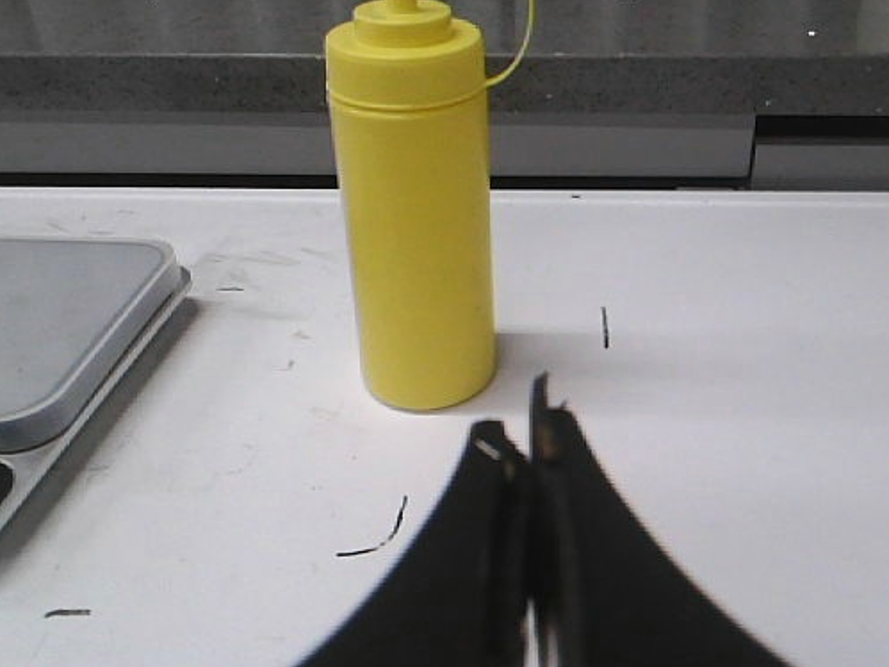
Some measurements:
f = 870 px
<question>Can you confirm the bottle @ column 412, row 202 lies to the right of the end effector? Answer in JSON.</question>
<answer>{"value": false}</answer>
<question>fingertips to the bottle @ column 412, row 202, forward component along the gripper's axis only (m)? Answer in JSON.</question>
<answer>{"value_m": 0.226}</answer>
